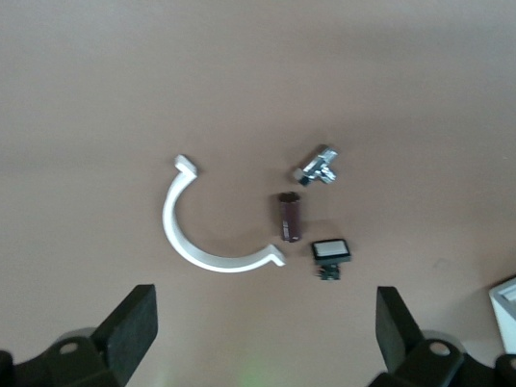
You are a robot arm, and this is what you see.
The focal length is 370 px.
Approaching the white curved clip to sweep it apart from the metal fitting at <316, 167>: come at it from the left or right, in camera terms?
Answer: right
If you're looking at the dark cylinder at <288, 199> in the image and want to look at the white curved clip next, which way do you shift your gaze, right or left?
Answer: left
